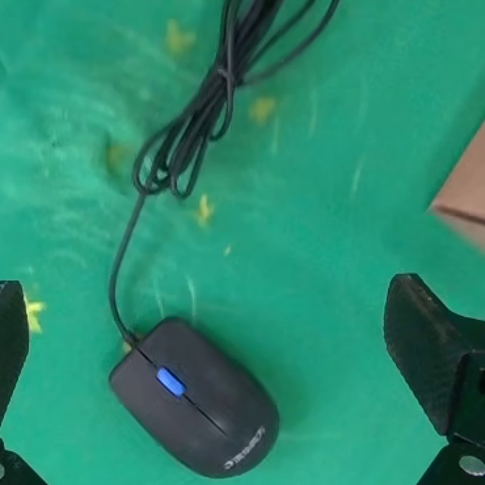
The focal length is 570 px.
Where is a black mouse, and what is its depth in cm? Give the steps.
Position in the image: (197, 396)
Endpoints: (158, 443), (239, 362)
Apparent size = √((239 - 158)² + (443 - 362)²) = 115 px
True size ≈ 6.3 cm
Distance = focal length × true size / apparent size = 570 × 6.3 / 115 = 31.2 cm
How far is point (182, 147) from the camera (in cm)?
26.9
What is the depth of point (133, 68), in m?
0.26
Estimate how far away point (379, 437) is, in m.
0.39
